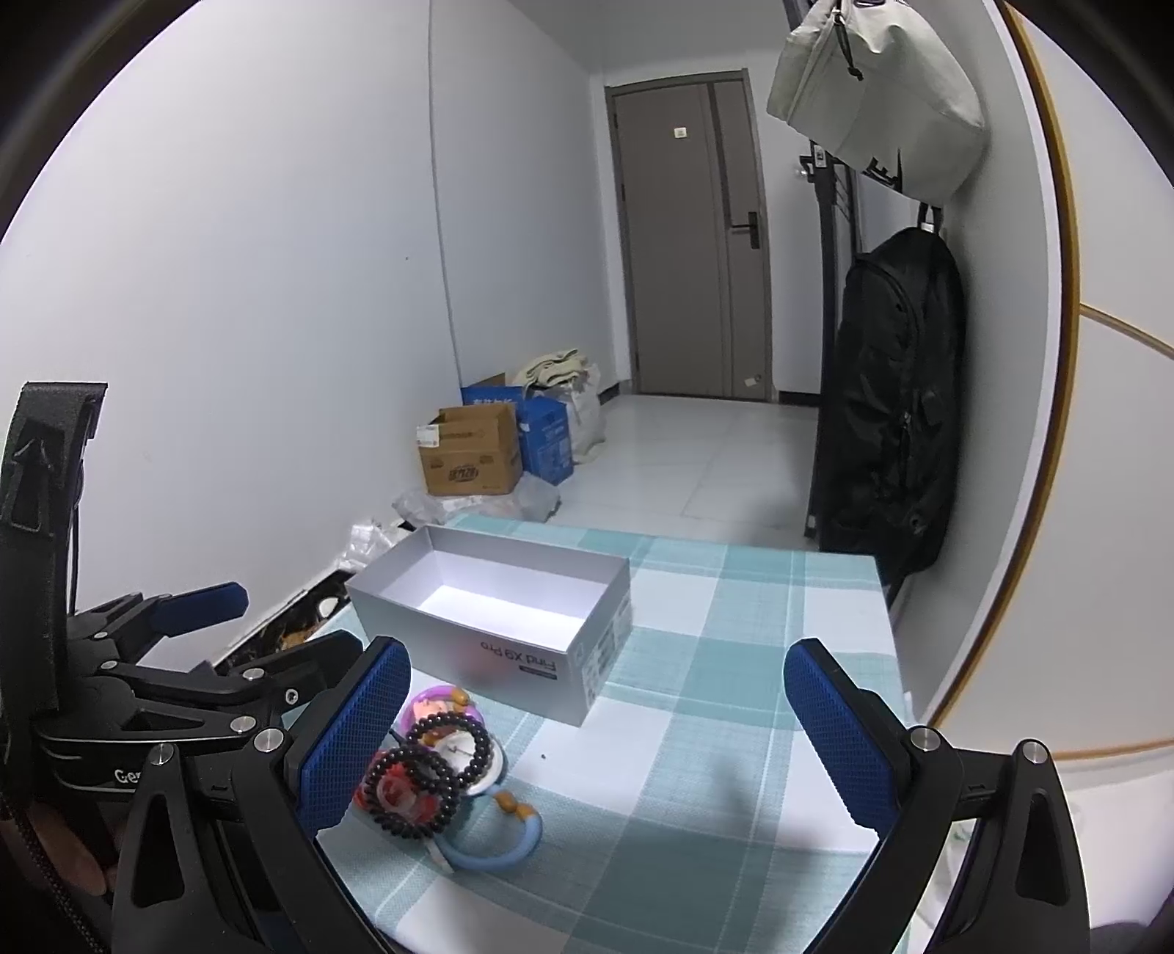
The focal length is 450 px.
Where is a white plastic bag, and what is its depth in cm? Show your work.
Pixel: (532, 501)
Endpoints: (395, 502), (559, 496)
Span in pixels = √((559 − 395)² + (502 − 496)²) = 164 px
Actual span ≈ 49.5 cm
Distance from the camera = focal length × actual span ÷ span in pixels = 450 × 49.5 ÷ 164 = 135.8 cm
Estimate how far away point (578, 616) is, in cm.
33.3
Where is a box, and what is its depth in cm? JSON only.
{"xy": [470, 452], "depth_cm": 120.8}
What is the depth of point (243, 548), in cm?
79.8
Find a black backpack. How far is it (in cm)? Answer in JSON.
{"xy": [886, 468], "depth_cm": 43.5}
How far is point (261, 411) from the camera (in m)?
0.80
